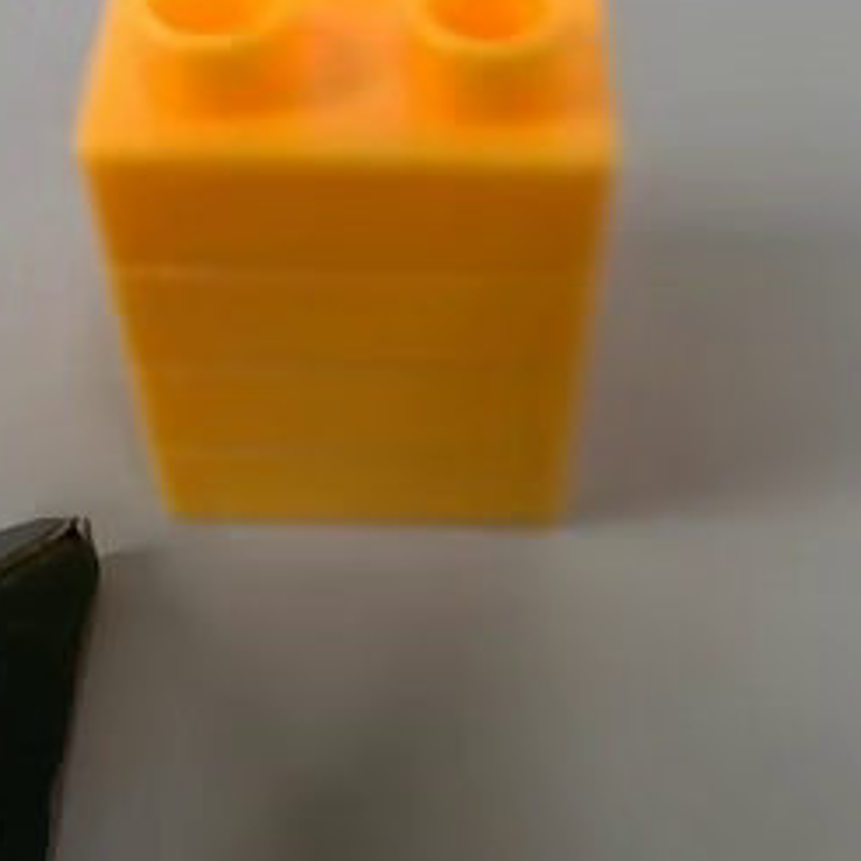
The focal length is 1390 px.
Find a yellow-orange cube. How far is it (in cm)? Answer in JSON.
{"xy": [351, 173], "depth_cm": 7.9}
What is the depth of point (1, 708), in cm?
7.9
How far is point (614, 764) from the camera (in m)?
0.097
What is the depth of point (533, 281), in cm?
8.5
